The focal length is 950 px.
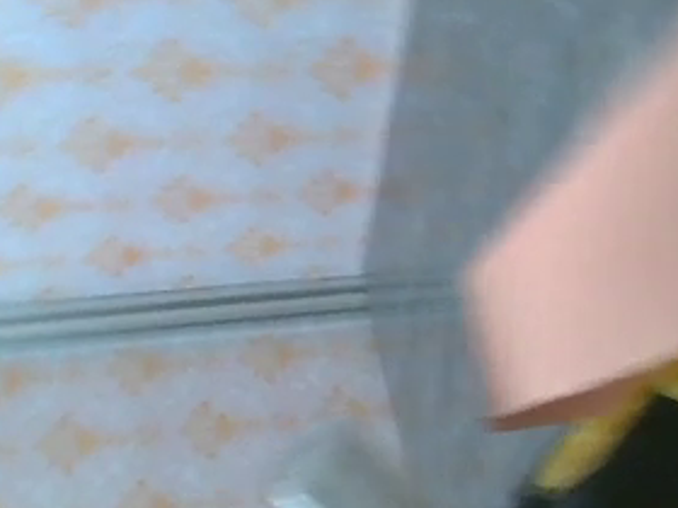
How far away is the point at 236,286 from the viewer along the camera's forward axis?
0.92 m

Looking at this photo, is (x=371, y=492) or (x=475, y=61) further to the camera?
(x=475, y=61)

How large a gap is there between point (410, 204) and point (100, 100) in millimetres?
237

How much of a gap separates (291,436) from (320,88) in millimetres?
322

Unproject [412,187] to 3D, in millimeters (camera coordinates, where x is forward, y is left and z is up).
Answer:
(690, -54, 47)

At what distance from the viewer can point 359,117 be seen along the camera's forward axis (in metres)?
0.76

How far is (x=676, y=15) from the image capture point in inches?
12.74

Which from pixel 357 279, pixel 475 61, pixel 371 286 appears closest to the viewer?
pixel 475 61

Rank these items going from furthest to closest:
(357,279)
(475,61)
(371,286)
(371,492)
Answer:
1. (357,279)
2. (371,286)
3. (475,61)
4. (371,492)

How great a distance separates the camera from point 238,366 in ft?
2.96

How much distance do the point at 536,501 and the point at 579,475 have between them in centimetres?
2.1

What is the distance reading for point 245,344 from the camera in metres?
0.92

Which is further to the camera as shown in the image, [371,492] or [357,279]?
[357,279]

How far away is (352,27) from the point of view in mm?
686

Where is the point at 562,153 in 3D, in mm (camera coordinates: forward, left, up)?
(426, -101, 45)

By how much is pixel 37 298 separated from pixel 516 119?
1.829 ft

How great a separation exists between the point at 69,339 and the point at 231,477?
202 millimetres

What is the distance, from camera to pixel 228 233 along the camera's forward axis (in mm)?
855

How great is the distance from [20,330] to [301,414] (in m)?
0.27

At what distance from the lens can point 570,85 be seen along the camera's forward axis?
412mm

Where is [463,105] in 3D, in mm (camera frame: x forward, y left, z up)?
(560, -74, 87)

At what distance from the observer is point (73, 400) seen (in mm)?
863
